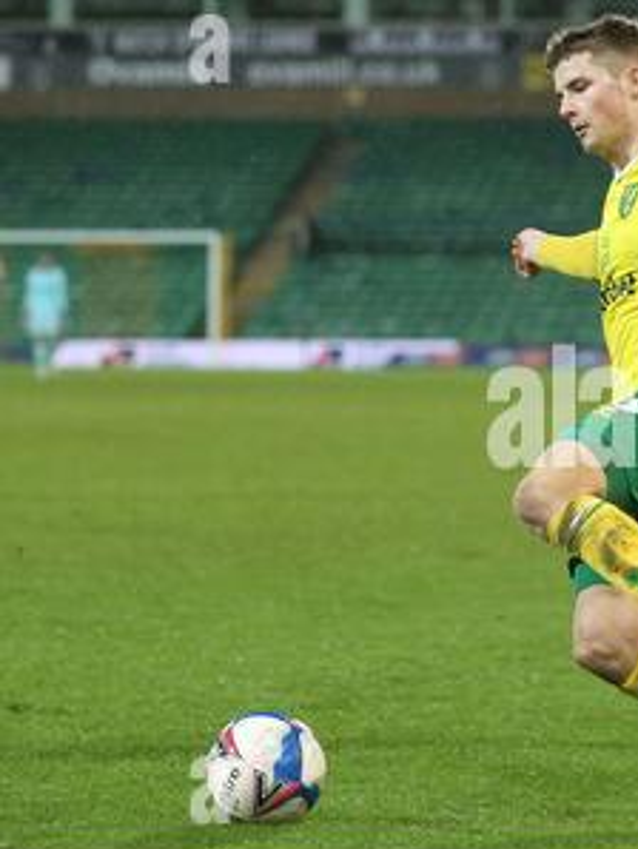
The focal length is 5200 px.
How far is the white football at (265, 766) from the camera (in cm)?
1395.3
